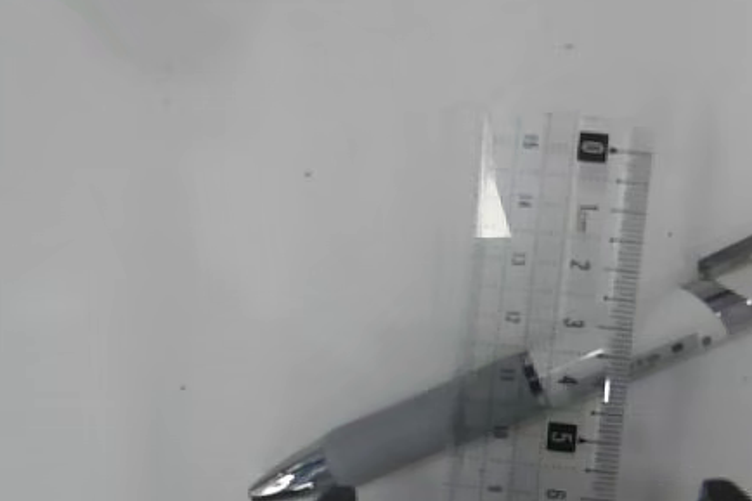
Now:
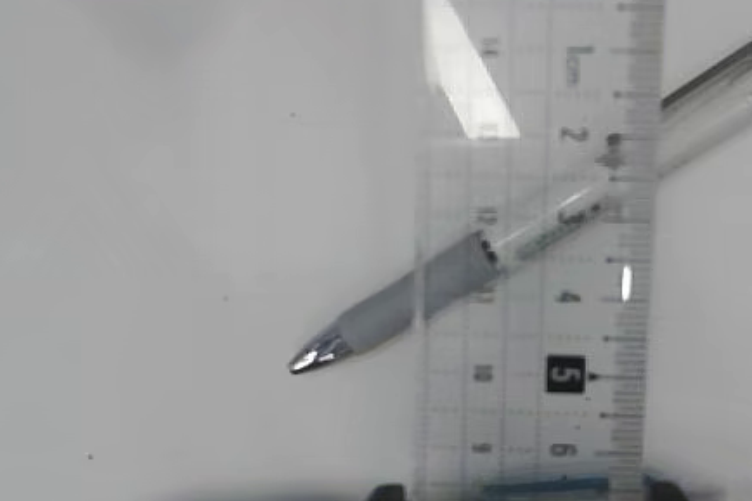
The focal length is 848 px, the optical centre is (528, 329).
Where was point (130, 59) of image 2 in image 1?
[120, 81]
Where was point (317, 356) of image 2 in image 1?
[293, 482]
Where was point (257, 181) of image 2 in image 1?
[252, 251]
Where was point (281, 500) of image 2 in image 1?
out of view
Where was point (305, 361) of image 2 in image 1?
[276, 486]
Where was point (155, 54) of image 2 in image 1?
[152, 79]
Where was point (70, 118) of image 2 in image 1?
[31, 142]
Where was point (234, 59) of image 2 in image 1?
[250, 100]
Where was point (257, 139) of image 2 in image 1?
[261, 200]
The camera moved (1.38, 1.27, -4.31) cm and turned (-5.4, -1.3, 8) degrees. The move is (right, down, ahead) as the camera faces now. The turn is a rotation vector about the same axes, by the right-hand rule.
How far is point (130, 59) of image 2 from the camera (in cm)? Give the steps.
In image 1: (120, 81)
Lens distortion: small
With the camera's turn undone = (120, 81) rotated by (5.4, 1.3, -8) degrees = (95, 55)
Parallax in x = 95 - 130 = -35 px
Pixels from centre = 95 - 528 = -433 px
Depth = (focal length × move right - pixels from centre × move ahead) / parallax = (848 × 1.38 - (-433) × (-4.31)) / (-35) = (1170.24 - 1866.23) / (-35) = -695.99 / (-35) = 19.9 cm
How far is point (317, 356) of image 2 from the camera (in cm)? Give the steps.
In image 1: (293, 482)
Lens distortion: small
With the camera's turn undone = (293, 482) rotated by (5.4, 1.3, -8) degrees = (334, 429)
Parallax in y = 429 - 356 = 73 px
Pixels from centre = 429 - 329 = 100 px
Depth = (focal length × move down - pixels from centre × move ahead) / parallax = (848 × 1.27 - 100 × (-4.31)) / 73 = (1076.96 - (-431)) / 73 = 1507.96 / 73 = 20.7 cm
